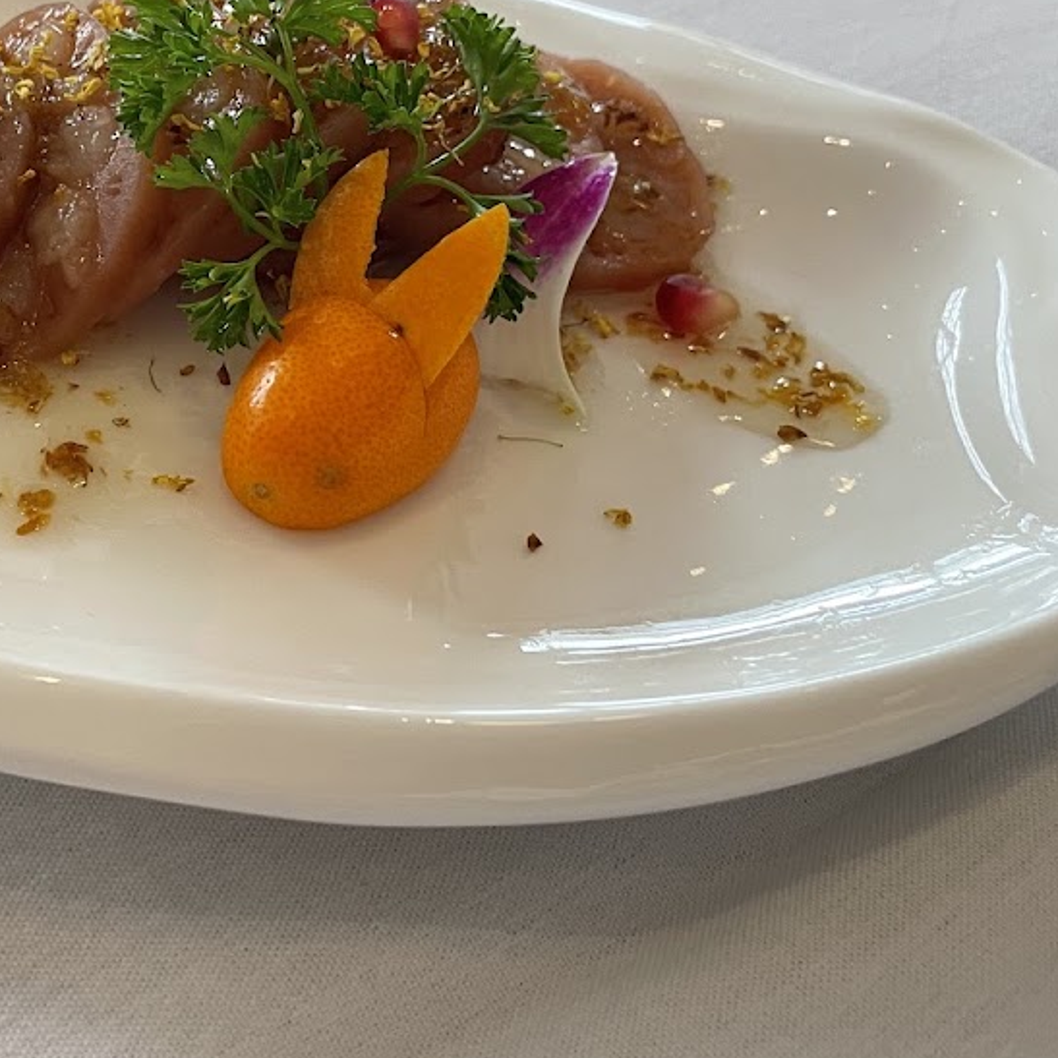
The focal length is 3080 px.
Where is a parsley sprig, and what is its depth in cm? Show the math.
Pixel: (283, 99)
Edges: (115, 89), (565, 149)
Size in the image = sqrt((565 - 115)**2 + (149 - 89)**2) = 454 px
Real size ~ 8.1 cm
Distance = focal length * real size / size in the image = 3080 * 8.1 / 454 = 55.0 cm
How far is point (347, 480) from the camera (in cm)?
51.7
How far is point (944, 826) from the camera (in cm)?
49.7
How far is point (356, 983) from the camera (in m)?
0.477
